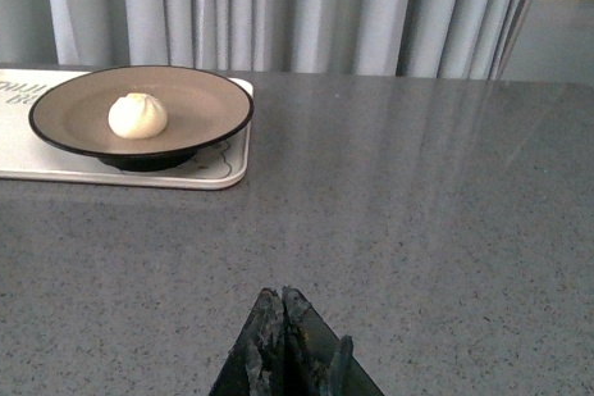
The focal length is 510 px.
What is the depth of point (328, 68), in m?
0.767
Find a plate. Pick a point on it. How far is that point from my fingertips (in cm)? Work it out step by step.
Where the fingertips would meet: at (267, 301), depth ≈ 10.0 cm
Plate: at (208, 107), depth ≈ 55.3 cm
Forward = object depth − fingertip depth = 55.3 − 10.0 = 45.3 cm
Right of the fingertips ≈ -2.9 cm
Down from the fingertips ≈ -10.9 cm
Distance = √(forward² + right² + down²) = √(45.3² + (-2.9)² + (-10.9)²) = 46.7 cm
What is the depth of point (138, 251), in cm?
39.5
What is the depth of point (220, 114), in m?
0.528
